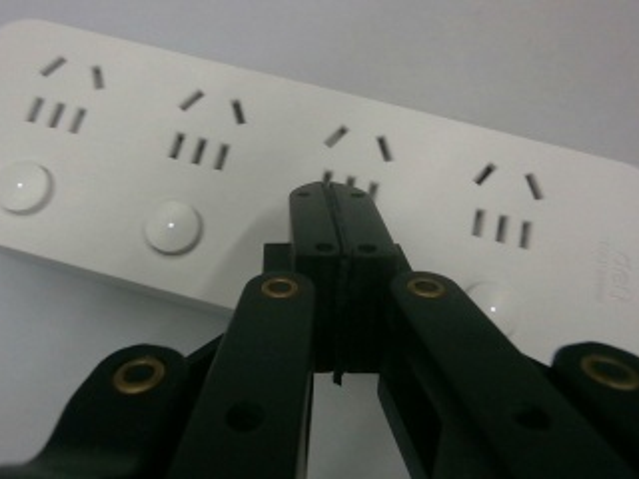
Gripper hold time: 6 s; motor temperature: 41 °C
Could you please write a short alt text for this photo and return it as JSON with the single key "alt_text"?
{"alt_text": "A closed robotic gripper in front of a power strip with a row of outlets and round buttons"}
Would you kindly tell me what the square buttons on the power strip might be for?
The buttons on the power strip are actually round rather than square, and they may be switches for the outlets.
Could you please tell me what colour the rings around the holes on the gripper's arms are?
The rings are a brassy gold colour.
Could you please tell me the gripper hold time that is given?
The gripper hold time given is 6 s.
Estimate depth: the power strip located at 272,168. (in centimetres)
11.8 cm
